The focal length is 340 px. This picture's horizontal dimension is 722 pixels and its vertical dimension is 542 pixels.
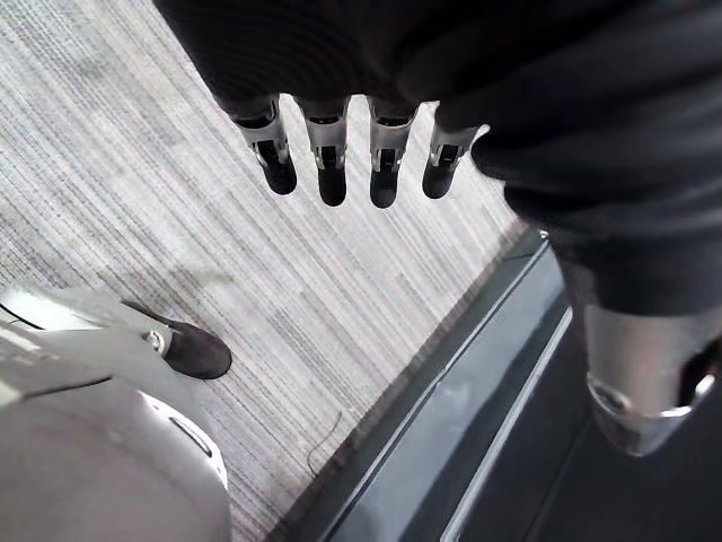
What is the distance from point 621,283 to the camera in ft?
0.223

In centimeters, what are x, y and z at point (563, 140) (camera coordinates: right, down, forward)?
(3.0, -2.2, 5.5)

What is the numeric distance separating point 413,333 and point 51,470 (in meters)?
0.650

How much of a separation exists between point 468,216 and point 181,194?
0.611m

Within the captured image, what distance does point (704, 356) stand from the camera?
72 mm

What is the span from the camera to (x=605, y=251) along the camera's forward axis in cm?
6.5

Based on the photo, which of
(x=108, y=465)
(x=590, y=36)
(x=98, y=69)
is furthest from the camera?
(x=98, y=69)

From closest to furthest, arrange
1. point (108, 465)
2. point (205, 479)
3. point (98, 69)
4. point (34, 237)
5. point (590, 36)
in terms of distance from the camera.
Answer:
point (590, 36) → point (108, 465) → point (205, 479) → point (34, 237) → point (98, 69)

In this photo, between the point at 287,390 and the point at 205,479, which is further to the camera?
the point at 287,390

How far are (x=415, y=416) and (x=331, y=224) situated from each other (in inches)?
14.80

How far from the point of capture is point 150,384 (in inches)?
8.15

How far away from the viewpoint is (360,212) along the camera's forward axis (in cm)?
69.8

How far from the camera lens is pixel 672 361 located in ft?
0.244

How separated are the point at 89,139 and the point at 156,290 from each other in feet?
0.784

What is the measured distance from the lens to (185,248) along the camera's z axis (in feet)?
1.784

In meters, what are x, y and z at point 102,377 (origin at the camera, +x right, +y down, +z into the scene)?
(-0.137, 0.049, 0.175)

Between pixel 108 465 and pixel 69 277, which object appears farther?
pixel 69 277

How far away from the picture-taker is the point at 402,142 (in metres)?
0.148

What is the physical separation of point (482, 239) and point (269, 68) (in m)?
0.829

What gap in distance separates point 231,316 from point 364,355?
254 millimetres

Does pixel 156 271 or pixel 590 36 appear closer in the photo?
pixel 590 36

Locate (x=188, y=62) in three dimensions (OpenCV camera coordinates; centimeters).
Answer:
(-30.5, -36.3, 57.4)

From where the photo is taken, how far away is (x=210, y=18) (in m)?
0.064
